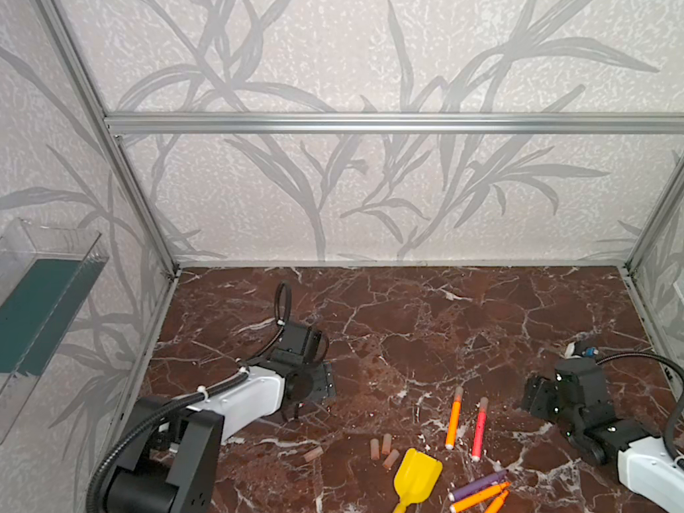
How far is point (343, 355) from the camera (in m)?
1.067
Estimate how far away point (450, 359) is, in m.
1.064
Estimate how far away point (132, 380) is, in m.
1.078
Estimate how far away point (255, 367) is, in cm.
68.6
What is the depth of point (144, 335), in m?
1.156
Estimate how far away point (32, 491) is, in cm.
79.7
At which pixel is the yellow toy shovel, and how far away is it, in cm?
(417, 477), 88.2 cm
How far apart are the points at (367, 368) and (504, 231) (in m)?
0.495
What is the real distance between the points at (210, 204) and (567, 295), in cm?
87.9
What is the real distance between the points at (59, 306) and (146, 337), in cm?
50.4
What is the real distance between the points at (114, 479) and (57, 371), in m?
0.496
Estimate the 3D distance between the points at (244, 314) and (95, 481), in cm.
72.2
